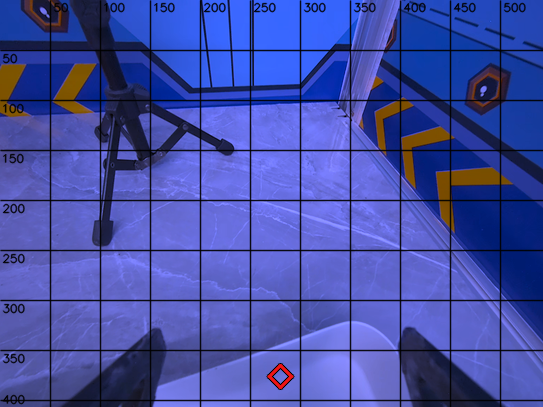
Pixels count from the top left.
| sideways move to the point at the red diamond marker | left by 2 mm |
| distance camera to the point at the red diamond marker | 160 mm |
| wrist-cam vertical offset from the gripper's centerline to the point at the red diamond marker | down by 80 mm |
